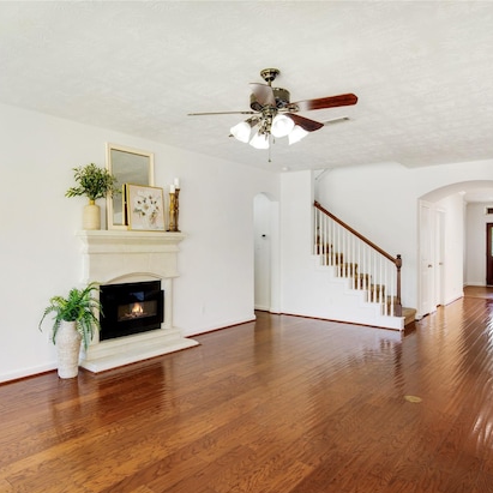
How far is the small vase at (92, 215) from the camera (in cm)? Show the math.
Edge pixels: (91, 201), (91, 230)
Physical size ≈ 32.2 cm
Size in the image = 230 − 201 = 29 px
Focal length ≈ 390 px
Distance = focal length × physical size / size in the image = 390 × 32.2 / 29 = 433.0 cm
